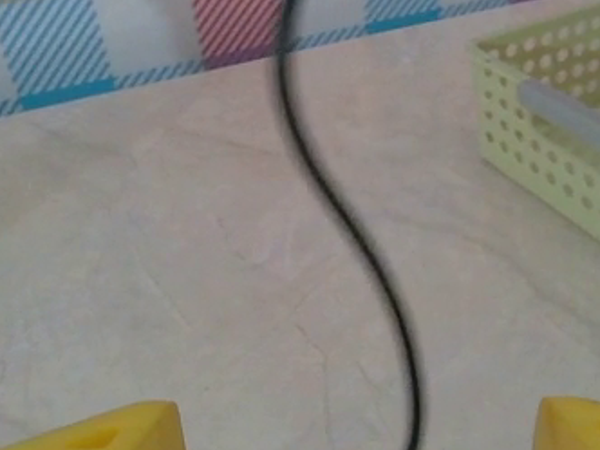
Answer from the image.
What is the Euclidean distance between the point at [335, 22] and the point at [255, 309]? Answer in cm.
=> Around 42.6 cm
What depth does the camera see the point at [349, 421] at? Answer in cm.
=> Around 31.7 cm
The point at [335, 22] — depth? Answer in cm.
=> Around 71.9 cm
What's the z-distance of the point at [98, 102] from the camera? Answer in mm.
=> Around 609 mm
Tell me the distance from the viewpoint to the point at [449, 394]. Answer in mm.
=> Around 322 mm
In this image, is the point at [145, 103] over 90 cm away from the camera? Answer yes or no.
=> No
